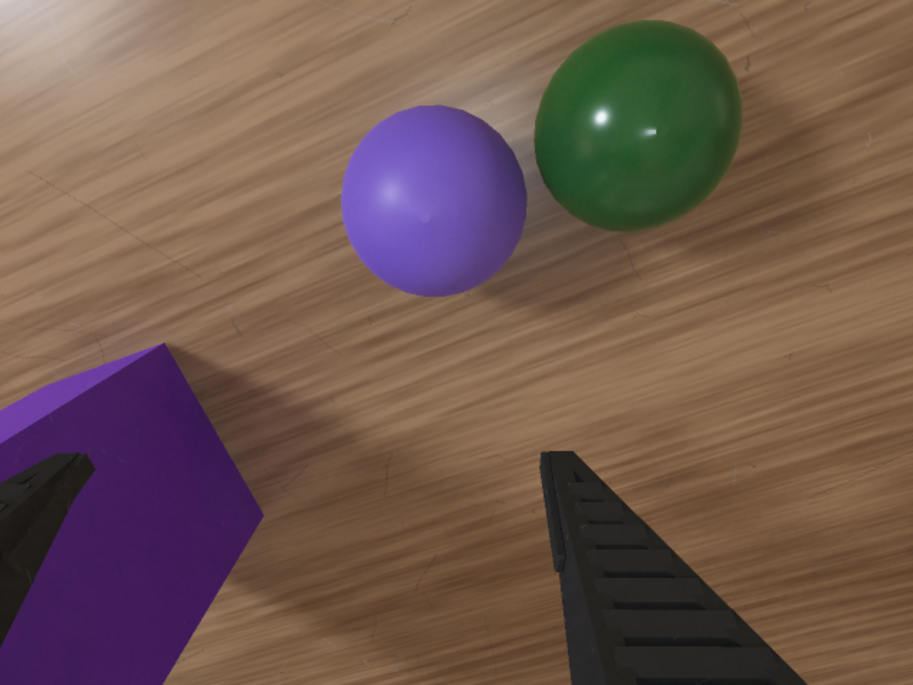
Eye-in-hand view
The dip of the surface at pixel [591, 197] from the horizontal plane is 50 deg.
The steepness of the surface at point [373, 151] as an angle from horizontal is 51 deg.
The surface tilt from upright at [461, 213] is 68 deg.
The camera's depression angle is 70 deg.
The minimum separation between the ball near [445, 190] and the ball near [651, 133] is 0.5 centimeters.
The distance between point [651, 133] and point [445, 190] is 5.2 centimeters.
